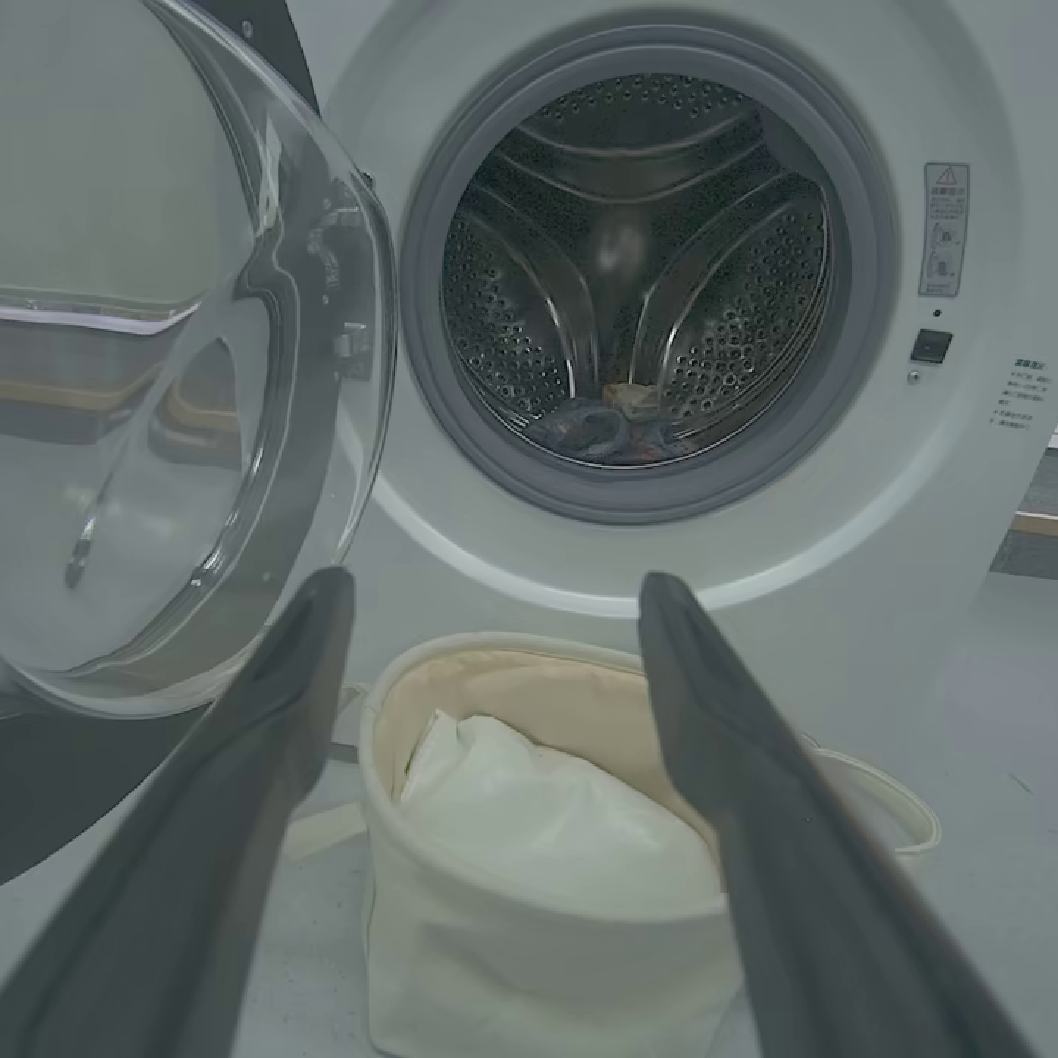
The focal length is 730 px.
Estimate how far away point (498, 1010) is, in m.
0.449
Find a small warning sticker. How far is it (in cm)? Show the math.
Position in the image: (947, 178)
Edge pixels: (941, 295), (948, 163)
Size in pixels = sqrt((948 - 941)**2 + (295 - 163)**2) = 132 px
True size ~ 8.2 cm
Depth = focal length * true size / size in pixels = 730 * 8.2 / 132 = 45.3 cm
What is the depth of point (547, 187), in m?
0.784
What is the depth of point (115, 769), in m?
0.370
